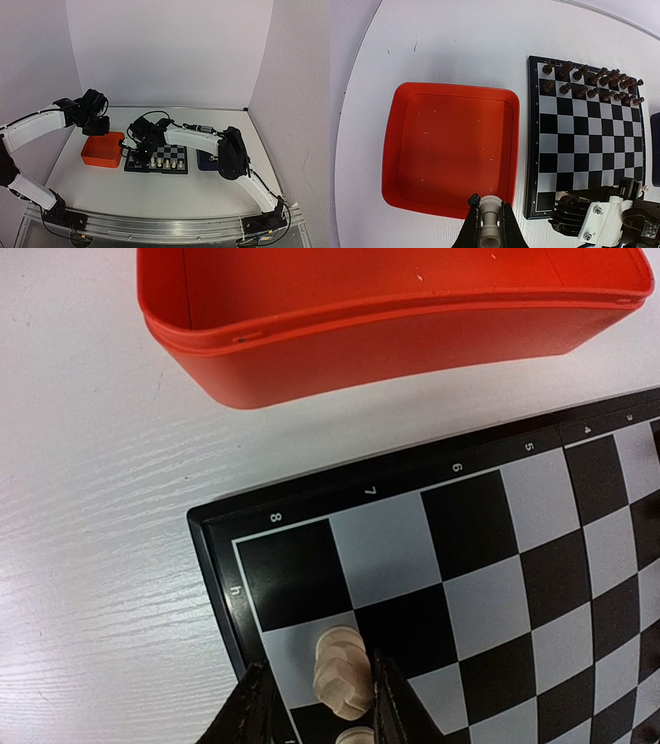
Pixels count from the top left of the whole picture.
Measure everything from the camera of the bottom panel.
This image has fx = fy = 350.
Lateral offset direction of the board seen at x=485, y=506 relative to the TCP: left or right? right
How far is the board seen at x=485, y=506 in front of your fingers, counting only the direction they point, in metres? 0.040
